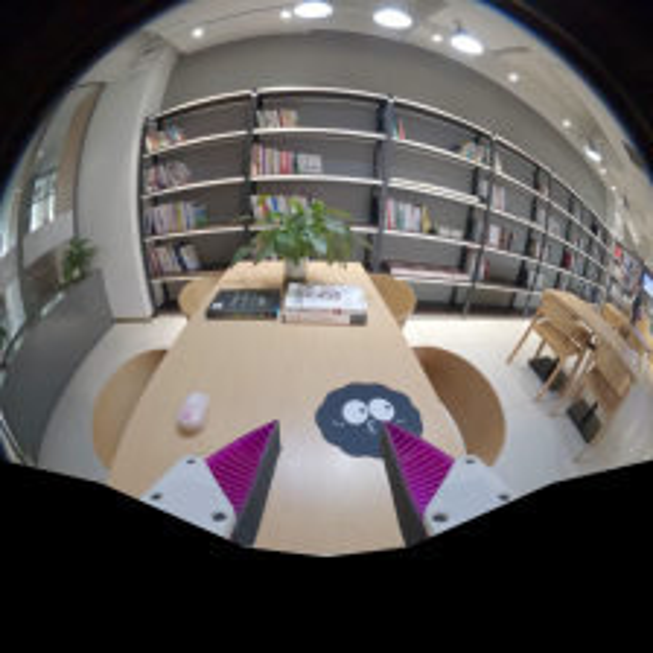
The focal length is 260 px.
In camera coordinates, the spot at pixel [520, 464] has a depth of 1.01 m.
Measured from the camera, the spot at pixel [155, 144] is 1.44 m away.
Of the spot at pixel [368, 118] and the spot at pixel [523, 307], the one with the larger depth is the spot at pixel [523, 307].
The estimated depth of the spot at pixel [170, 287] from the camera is 2.49 m.
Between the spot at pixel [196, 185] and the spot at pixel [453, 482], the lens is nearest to the spot at pixel [453, 482].
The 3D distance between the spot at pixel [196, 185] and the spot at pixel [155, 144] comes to 0.76 m.
